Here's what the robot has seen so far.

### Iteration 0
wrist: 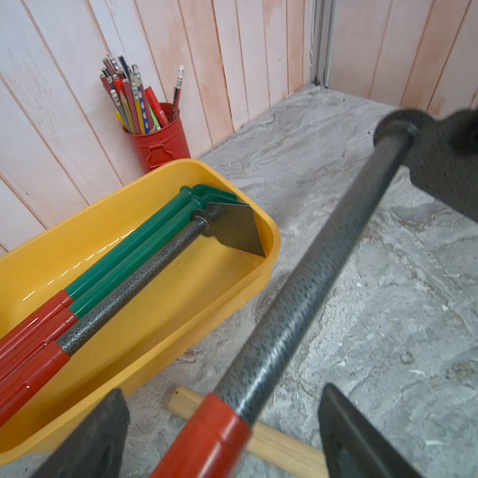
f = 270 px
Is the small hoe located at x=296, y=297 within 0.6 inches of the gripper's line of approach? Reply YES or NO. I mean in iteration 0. NO

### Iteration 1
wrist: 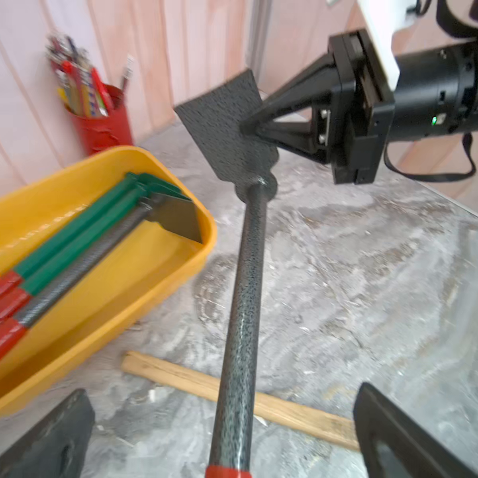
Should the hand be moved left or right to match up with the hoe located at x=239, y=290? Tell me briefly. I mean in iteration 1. Right, judging by the image.

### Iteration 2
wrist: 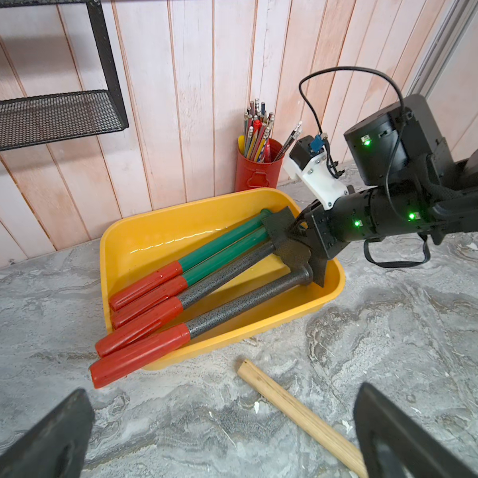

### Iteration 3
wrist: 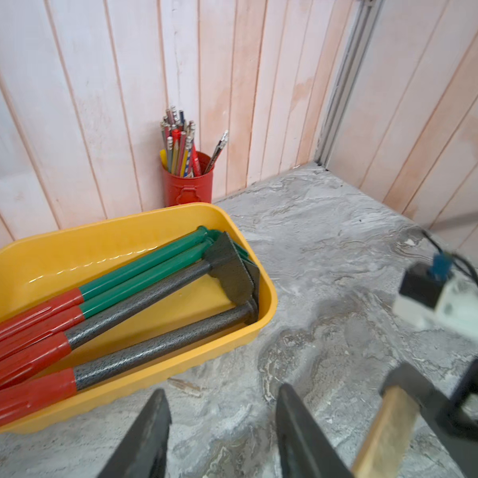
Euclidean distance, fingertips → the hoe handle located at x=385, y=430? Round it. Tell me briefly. Close to 9 inches.
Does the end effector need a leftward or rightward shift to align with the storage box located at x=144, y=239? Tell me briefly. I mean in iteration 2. My answer: left.
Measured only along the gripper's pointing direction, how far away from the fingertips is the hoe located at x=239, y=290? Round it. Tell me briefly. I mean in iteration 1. The hoe located at x=239, y=290: 3 inches.
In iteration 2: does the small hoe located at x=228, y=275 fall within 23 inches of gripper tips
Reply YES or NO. YES
